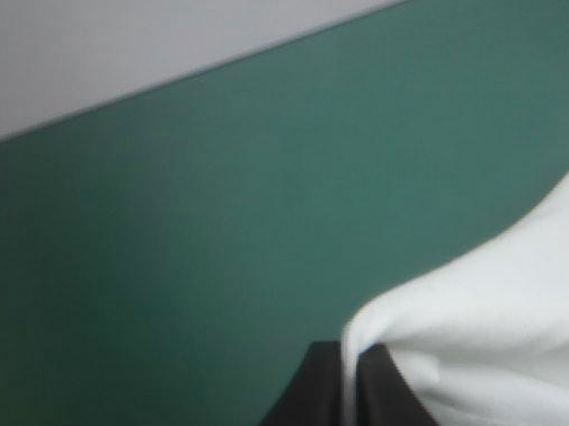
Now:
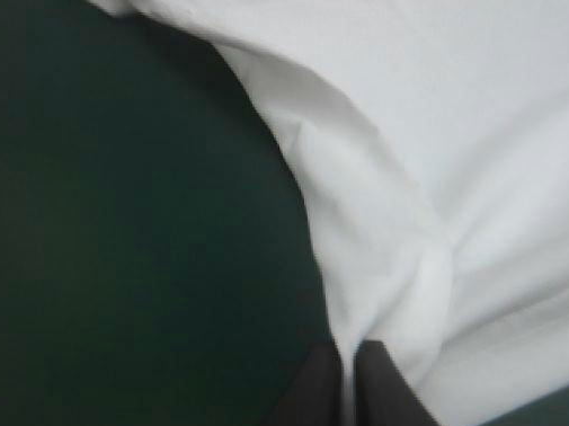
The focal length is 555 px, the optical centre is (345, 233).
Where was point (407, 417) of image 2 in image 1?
on the gripper
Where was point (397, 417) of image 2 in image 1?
on the gripper
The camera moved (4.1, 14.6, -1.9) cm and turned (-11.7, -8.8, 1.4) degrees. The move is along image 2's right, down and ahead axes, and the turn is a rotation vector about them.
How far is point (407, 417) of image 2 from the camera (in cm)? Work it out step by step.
In image 1: it moves with the camera, so can't triangulate
Depth: about 8.5 cm
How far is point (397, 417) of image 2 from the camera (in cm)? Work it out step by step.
In image 1: it moves with the camera, so can't triangulate
Depth: about 8.5 cm
